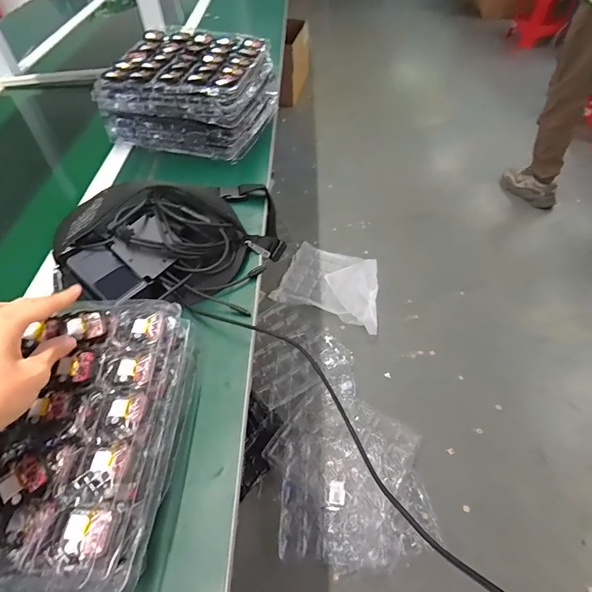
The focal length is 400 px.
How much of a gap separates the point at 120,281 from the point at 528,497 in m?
1.088

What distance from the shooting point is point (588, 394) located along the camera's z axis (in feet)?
4.633

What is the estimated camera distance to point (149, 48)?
33.57 inches

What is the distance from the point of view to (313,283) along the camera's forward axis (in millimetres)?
1579

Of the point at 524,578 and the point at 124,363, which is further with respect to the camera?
the point at 524,578

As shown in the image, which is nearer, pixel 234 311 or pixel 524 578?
pixel 234 311

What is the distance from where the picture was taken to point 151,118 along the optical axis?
782mm

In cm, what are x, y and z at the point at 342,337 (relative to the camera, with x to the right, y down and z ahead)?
(16.2, 14.3, 138.9)

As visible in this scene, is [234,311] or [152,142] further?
[152,142]

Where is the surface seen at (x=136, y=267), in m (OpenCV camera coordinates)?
(-0.215, -0.039, 0.542)

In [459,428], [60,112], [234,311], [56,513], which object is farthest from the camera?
[60,112]

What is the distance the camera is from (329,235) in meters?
1.798

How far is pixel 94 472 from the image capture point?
13.58 inches

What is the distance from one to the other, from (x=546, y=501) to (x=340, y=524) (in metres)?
0.517

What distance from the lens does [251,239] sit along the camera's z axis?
641 millimetres

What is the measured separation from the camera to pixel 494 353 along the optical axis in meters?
1.628

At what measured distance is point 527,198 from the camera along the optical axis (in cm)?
167.9

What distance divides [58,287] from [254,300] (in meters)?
0.286

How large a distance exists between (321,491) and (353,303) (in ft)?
2.087

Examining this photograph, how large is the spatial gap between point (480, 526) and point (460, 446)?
0.201 metres

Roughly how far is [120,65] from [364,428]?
103.5cm

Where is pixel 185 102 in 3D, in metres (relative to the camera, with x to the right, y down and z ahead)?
(-0.203, -0.356, 0.740)

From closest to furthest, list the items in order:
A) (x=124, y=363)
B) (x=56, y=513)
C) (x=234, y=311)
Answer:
1. (x=56, y=513)
2. (x=124, y=363)
3. (x=234, y=311)
